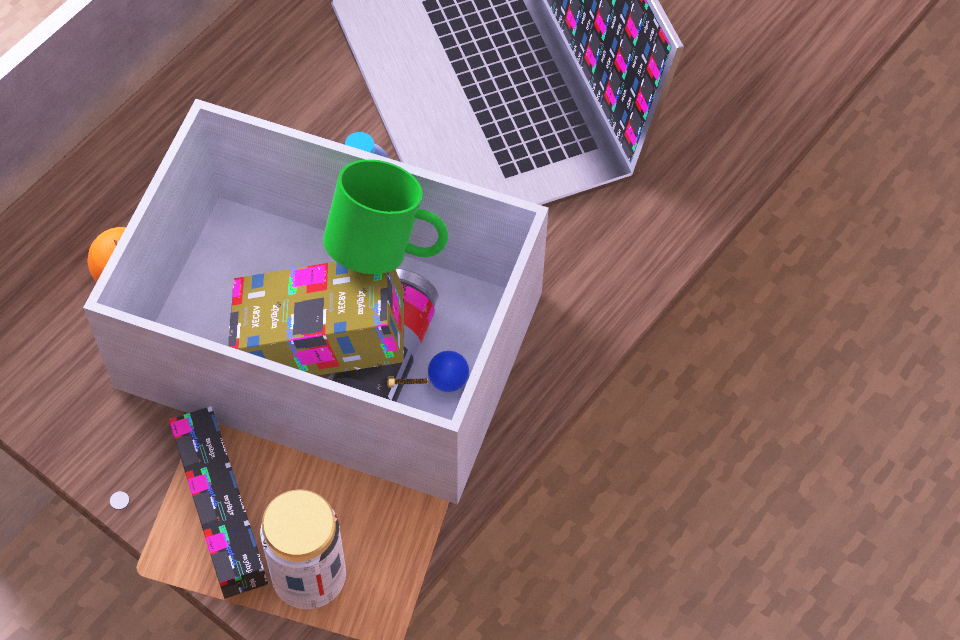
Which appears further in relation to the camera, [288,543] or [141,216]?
[141,216]

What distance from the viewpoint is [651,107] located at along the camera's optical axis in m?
1.89

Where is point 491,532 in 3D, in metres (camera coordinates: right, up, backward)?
(0.016, -0.297, -2.505)

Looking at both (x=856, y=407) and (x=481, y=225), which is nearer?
(x=481, y=225)

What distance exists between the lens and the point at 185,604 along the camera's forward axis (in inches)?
96.44

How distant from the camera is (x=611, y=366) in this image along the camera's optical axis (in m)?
1.87

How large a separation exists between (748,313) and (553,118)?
772 millimetres

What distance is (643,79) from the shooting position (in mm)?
1886

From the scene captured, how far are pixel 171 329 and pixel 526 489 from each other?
0.94m

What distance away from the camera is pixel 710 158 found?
2.00 m

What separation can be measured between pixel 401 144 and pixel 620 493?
2.483ft

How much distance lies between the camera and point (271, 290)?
5.868 ft

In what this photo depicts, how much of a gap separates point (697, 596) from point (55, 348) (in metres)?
1.01

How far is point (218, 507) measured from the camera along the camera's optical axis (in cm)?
174.4

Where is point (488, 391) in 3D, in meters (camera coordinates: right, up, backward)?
(0.008, -0.070, -1.758)

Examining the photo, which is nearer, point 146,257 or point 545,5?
point 146,257

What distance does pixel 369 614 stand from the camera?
173.8 cm
